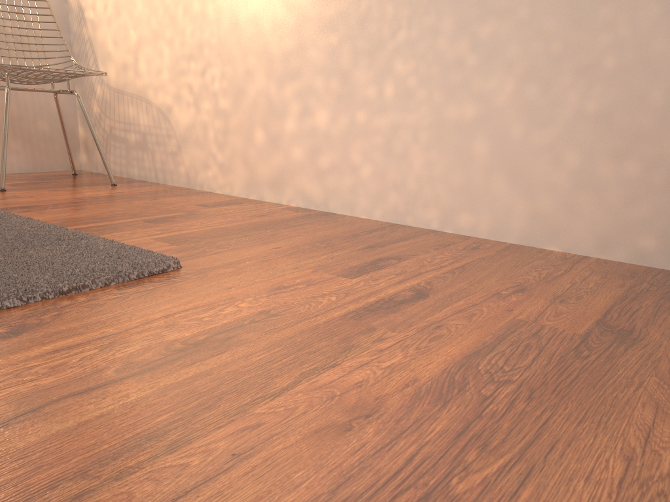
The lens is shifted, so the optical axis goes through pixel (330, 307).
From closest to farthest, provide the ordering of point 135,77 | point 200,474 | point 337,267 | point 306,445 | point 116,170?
point 200,474 → point 306,445 → point 337,267 → point 135,77 → point 116,170

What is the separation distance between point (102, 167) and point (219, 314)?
226 cm

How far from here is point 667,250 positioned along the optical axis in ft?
5.04

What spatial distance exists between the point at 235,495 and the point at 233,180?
202cm

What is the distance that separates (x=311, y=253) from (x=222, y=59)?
4.01ft

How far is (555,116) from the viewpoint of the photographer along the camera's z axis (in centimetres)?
163

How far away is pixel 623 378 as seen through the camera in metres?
0.86

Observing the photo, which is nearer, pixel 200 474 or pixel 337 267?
pixel 200 474

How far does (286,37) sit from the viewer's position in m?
2.10

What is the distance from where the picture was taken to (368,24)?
6.23 ft

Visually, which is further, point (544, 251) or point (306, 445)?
point (544, 251)

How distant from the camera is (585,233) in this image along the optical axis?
1.65 m

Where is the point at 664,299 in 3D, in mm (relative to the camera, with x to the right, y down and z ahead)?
(736, -16, 1274)

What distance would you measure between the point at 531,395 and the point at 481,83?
4.05ft

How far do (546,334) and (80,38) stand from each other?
108 inches

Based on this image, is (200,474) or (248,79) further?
(248,79)

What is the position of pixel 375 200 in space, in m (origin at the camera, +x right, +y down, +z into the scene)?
(0.16, -0.38, 2.03)

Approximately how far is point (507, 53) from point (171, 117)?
1513 mm

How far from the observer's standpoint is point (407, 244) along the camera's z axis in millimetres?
1693

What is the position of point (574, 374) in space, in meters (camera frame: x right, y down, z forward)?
(0.36, 0.10, 0.86)

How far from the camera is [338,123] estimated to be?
205 cm

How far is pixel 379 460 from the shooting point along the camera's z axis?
24.6 inches

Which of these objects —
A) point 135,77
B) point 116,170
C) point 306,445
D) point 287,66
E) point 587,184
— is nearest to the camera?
point 306,445
